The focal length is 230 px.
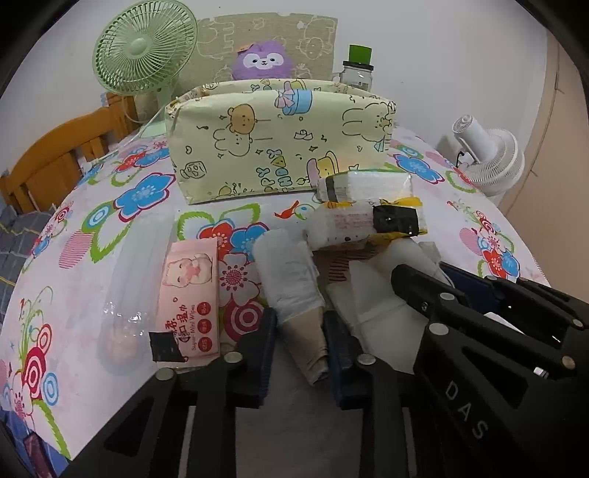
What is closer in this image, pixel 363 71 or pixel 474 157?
pixel 363 71

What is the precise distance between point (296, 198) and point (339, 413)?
179 mm

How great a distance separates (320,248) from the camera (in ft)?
0.42

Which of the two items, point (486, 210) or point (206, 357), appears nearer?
point (206, 357)

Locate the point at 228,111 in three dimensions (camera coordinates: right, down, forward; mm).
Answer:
(-49, -105, 134)

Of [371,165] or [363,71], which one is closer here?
[371,165]

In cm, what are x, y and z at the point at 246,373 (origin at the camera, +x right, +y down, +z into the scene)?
(-1.8, 4.1, 7.2)

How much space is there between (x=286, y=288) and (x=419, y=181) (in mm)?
243

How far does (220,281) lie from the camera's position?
146 mm

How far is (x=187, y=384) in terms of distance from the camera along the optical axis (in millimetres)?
64

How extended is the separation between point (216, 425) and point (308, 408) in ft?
0.22

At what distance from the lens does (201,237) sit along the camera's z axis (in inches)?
6.73

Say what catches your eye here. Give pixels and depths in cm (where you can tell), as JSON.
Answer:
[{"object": "pink wipes pack", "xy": [190, 294], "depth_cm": 12.7}, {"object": "wooden chair", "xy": [55, 162]}, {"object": "rolled white diaper", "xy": [291, 279], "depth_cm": 12.8}, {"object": "clear plastic bag", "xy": [125, 287]}, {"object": "green desk fan", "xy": [144, 48]}]

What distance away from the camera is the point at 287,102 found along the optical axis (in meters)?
0.14

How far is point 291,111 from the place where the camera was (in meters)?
0.14

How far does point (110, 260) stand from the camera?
5.95 inches

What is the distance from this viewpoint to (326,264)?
0.14 m
